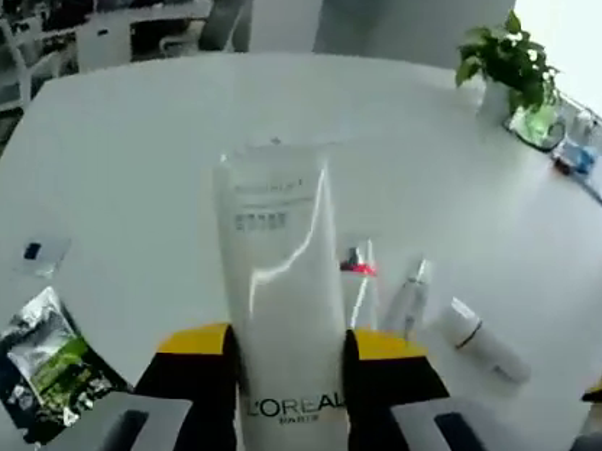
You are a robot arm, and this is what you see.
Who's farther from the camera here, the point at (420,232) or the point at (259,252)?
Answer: point at (420,232)
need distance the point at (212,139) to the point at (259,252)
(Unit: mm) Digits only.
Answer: 386
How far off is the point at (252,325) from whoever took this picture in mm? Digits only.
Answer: 105
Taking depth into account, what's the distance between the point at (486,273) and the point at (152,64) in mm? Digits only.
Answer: 919
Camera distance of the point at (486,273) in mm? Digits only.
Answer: 332
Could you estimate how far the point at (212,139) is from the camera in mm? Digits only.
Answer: 451
